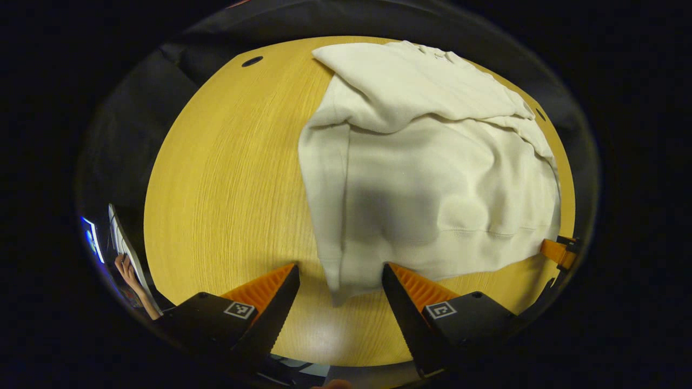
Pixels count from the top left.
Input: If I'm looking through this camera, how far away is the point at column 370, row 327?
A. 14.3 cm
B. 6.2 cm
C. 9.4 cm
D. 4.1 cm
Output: A. 14.3 cm
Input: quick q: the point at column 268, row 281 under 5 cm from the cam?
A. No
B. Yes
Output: A. No
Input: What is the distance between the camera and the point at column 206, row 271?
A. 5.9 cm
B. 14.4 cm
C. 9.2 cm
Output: B. 14.4 cm
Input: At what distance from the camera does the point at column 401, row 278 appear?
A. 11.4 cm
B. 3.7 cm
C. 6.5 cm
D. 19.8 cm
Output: A. 11.4 cm
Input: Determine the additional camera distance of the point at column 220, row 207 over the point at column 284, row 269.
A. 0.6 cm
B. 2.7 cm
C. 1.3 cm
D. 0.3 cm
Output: B. 2.7 cm
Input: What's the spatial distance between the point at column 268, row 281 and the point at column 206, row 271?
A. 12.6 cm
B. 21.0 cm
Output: A. 12.6 cm
